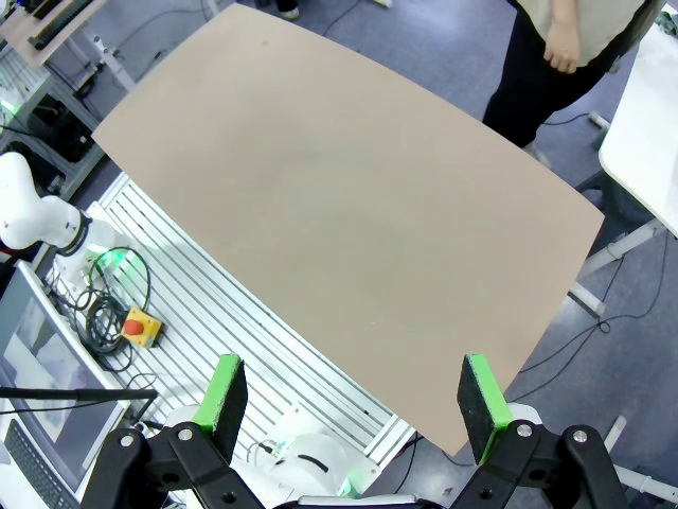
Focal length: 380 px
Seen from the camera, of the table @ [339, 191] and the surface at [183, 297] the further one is the surface at [183, 297].
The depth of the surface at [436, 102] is 81.0 cm.
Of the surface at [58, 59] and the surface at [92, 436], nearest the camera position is the surface at [92, 436].
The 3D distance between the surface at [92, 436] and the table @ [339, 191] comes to 85.1 cm.
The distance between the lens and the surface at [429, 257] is 71.5 cm.
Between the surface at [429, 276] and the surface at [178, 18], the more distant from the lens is the surface at [178, 18].
